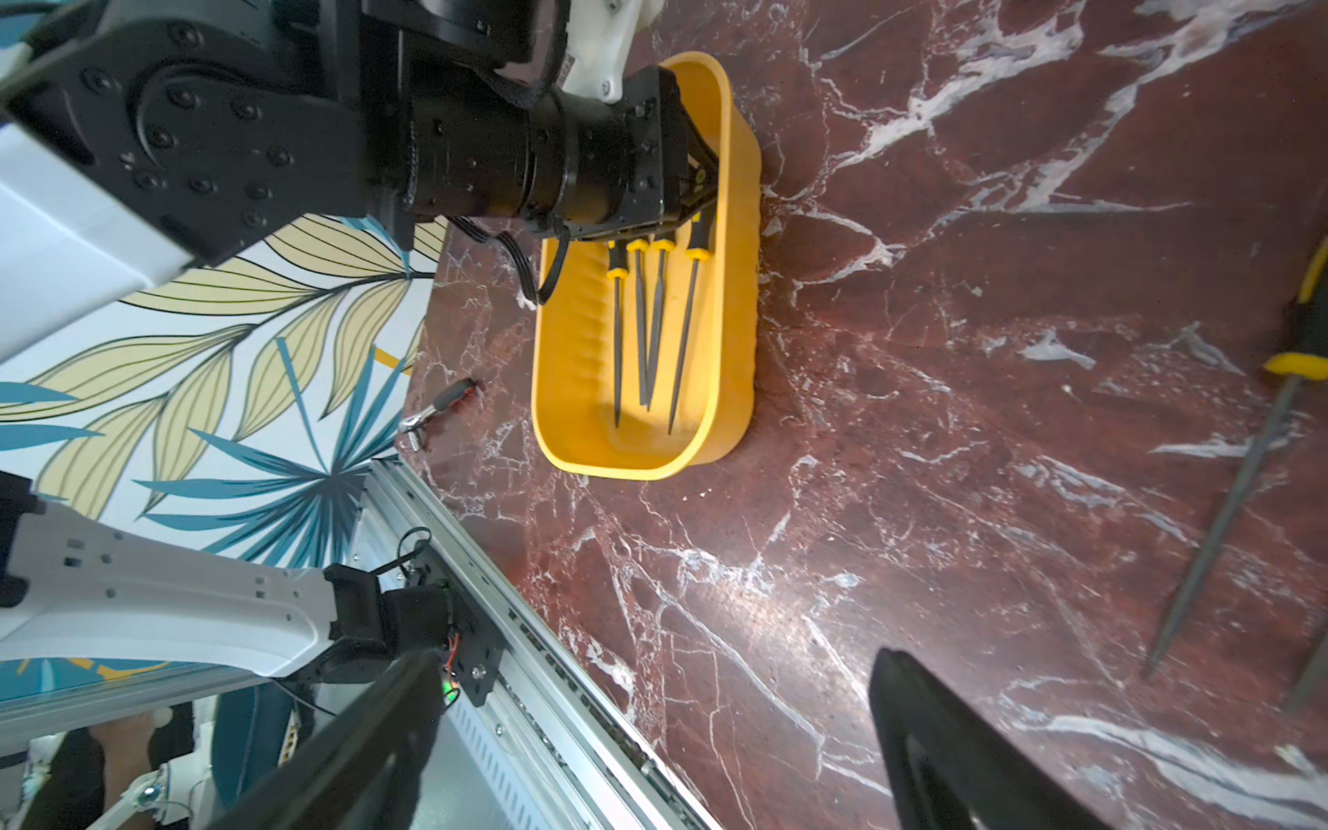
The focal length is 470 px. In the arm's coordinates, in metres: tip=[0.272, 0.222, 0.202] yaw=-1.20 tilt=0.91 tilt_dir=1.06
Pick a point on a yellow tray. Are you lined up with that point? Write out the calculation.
Yellow tray: pixel (712, 367)
Going straight down, the gripper lands at: (889, 575)
Error right in the image ≈ -0.063 m
Error up in the image ≈ 0.100 m
Image right, in the arm's axes = (cos(yaw), sin(yaw)) = (cos(-1.20), sin(-1.20)) = (0.362, -0.932)
Image up, in the arm's axes = (-sin(yaw), cos(yaw)) = (0.932, 0.362)
Move = error right × image right + error up × image up = -0.063 × (0.362, -0.932) + 0.100 × (0.932, 0.362) = (0.070, 0.095) m
Goal = tip + move = (0.272, 0.222) + (0.070, 0.095) = (0.342, 0.317) m
Length of the move = √(0.070² + 0.095²) = 0.118 m
Lined up (within 0.02 m)? 0.118 ≥ 0.02, so no
